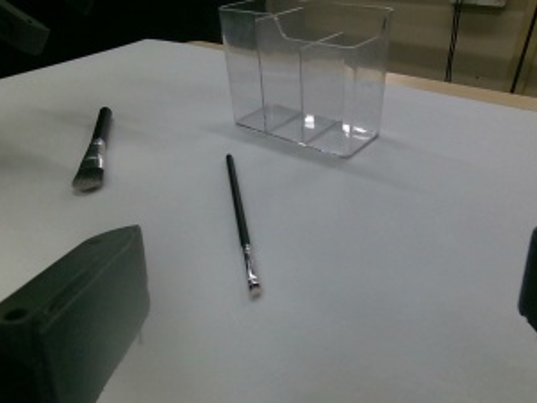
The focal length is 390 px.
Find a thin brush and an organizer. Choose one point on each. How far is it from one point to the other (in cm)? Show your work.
Thin brush: pixel (88, 179), depth ≈ 28.0 cm
Organizer: pixel (304, 47), depth ≈ 27.3 cm
Difference across the image ≈ 18.2 cm
Depth difference = 28.0 − 27.3 = 0.7 cm
Distance = √(difference across the image² + depth difference²) = √(18.2² + 0.7²) = 18.2 cm
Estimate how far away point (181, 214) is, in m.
0.256
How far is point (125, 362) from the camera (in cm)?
17.0
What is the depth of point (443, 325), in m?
0.179
